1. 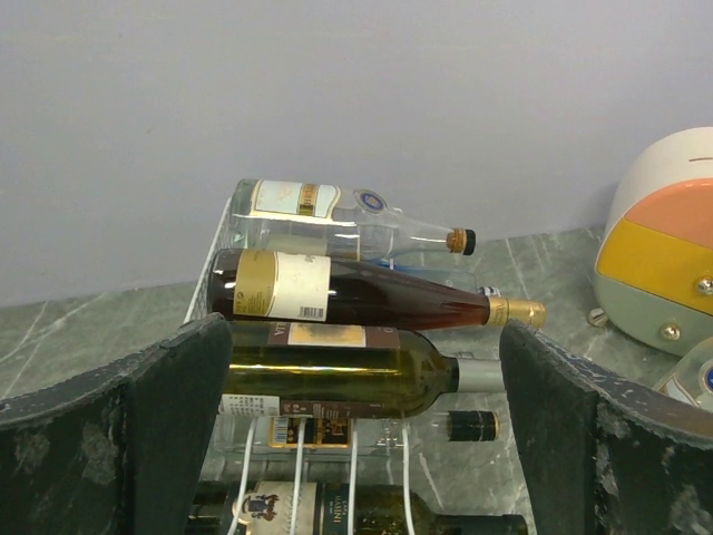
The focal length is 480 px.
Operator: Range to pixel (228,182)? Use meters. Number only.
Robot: 0.599
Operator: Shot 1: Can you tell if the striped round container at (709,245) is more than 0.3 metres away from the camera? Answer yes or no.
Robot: yes
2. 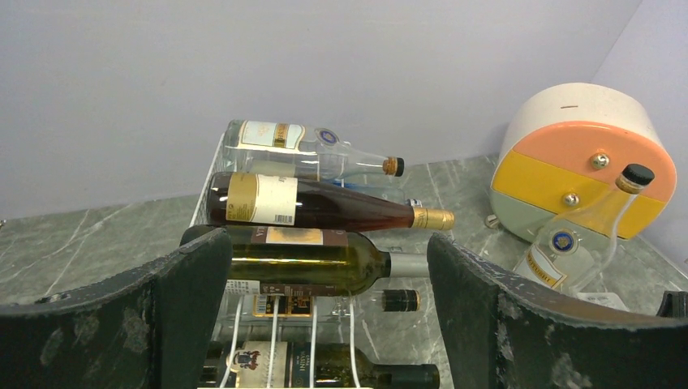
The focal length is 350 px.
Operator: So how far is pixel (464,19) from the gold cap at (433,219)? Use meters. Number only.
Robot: 0.359
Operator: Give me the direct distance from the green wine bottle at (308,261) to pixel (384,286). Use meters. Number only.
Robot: 0.219
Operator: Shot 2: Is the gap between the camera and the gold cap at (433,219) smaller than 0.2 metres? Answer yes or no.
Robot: no
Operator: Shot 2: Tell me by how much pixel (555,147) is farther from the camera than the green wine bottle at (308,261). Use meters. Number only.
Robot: 0.147
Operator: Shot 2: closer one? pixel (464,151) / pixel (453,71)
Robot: pixel (453,71)
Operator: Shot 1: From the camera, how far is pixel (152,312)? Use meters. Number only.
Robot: 0.622
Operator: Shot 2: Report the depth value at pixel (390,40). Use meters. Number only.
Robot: 0.574
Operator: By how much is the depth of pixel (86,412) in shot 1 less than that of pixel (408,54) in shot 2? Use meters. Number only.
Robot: 0.522
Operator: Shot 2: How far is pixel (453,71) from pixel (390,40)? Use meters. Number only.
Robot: 0.152
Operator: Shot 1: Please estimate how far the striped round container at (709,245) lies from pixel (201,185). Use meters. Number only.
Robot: 0.583
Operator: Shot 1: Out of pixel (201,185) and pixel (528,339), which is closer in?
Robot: pixel (528,339)
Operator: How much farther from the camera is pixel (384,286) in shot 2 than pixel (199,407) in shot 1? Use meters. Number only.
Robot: 0.422
